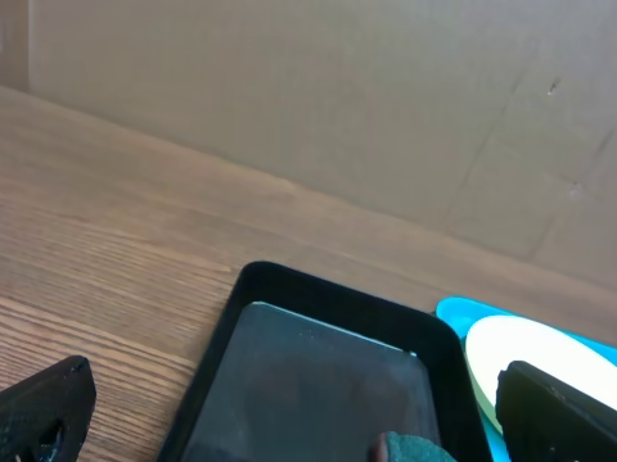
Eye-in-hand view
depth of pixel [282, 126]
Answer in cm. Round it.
60 centimetres

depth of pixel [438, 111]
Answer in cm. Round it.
57 centimetres

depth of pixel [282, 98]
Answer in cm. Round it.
58 centimetres

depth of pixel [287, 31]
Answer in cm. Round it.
55 centimetres

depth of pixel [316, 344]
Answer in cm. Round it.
35 centimetres

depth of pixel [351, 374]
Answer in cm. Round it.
33 centimetres

